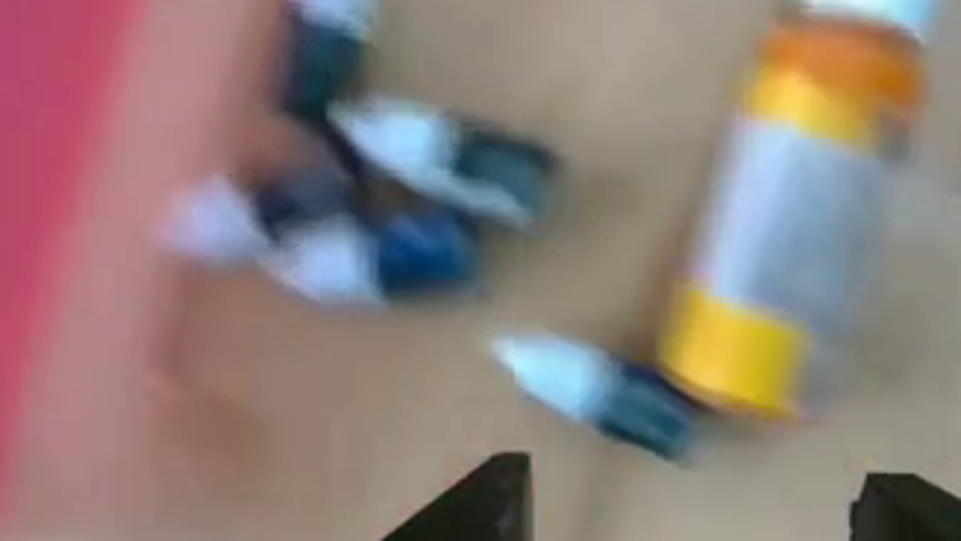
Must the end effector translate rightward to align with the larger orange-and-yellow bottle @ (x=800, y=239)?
Yes
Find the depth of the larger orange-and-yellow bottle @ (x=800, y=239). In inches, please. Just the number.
7.2
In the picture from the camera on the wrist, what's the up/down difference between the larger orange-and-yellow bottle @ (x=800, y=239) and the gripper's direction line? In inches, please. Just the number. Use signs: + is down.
-0.4
